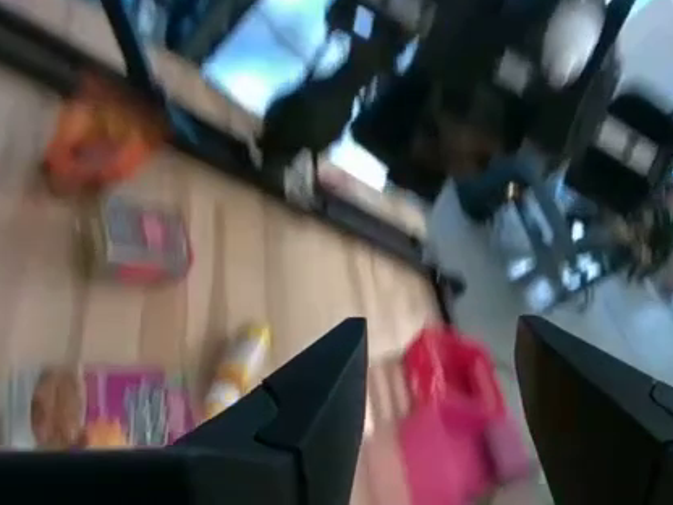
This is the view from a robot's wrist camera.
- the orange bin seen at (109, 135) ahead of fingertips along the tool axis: 357 mm.
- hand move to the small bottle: Left 158 mm, down 203 mm, forward 333 mm.
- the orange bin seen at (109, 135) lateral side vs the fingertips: Left.
